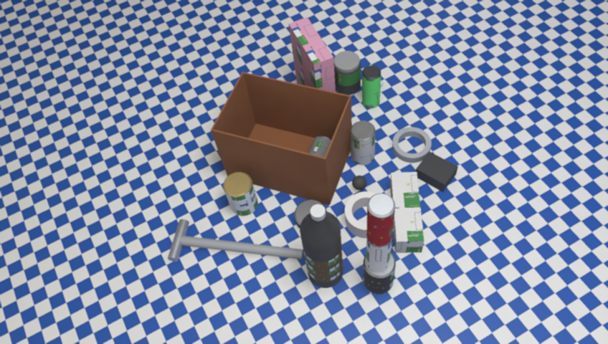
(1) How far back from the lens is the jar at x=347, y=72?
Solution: The distance from the camera to the jar at x=347, y=72 is 1.64 meters.
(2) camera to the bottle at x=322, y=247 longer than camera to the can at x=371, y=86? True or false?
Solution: False.
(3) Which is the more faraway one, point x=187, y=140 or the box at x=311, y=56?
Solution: When point x=187, y=140 and the box at x=311, y=56 are compared by camera distance, the farther is point x=187, y=140.
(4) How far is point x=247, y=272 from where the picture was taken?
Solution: Seen from the camera, point x=247, y=272 lies at a depth of 1.44 meters.
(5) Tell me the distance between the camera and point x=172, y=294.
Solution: The photo places point x=172, y=294 at a depth of 1.42 meters.
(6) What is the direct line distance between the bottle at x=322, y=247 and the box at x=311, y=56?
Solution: From the bottle at x=322, y=247 to the box at x=311, y=56 it is 0.51 meters.
